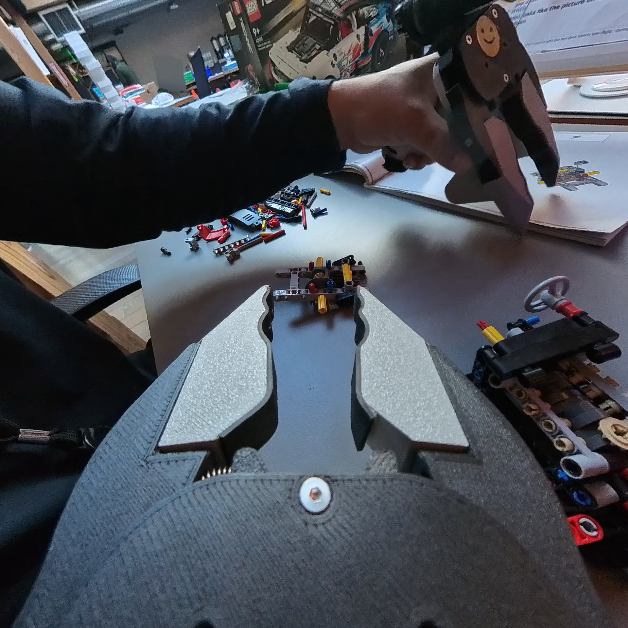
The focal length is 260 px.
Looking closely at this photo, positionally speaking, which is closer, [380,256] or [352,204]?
[380,256]

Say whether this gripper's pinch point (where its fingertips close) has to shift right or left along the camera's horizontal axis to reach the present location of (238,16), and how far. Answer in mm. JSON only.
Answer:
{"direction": "left", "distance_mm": 169}

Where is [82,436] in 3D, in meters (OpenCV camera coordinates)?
(-0.180, 0.095, 0.204)

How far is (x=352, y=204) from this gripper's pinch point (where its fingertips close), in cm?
25.3

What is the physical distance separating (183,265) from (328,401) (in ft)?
0.999

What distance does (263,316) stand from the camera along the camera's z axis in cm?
10.8

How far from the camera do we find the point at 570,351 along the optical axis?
11.7cm

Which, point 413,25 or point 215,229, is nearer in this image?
point 413,25

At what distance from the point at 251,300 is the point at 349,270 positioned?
137 millimetres

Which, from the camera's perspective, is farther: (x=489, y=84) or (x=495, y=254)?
(x=495, y=254)

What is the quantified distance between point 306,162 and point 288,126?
0.033 meters

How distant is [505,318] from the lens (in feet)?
0.618

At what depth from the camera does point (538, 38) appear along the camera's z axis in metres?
0.321

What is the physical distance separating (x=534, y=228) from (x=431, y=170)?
17.0cm

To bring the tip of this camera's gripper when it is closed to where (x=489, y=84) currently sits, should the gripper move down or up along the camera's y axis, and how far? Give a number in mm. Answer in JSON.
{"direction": "up", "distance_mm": 149}

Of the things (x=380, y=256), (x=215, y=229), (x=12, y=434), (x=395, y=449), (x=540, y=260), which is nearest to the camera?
(x=395, y=449)

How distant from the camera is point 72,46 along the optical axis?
300.8 cm

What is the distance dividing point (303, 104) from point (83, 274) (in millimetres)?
2898

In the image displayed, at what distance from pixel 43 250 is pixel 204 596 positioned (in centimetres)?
436.8

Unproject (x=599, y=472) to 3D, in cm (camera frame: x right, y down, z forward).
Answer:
(10.8, 6.0, 10.0)

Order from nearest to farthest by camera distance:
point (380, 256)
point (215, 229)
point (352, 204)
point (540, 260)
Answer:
point (540, 260) < point (380, 256) < point (352, 204) < point (215, 229)

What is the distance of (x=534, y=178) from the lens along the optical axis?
0.280m

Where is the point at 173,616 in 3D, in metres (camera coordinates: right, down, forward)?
(-0.020, 0.042, 0.037)

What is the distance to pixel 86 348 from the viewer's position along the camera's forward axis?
0.259m

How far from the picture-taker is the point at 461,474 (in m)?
0.057

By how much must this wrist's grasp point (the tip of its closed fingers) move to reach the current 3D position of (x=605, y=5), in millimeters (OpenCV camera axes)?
(309, -313, 126)

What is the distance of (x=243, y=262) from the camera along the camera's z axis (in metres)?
0.336
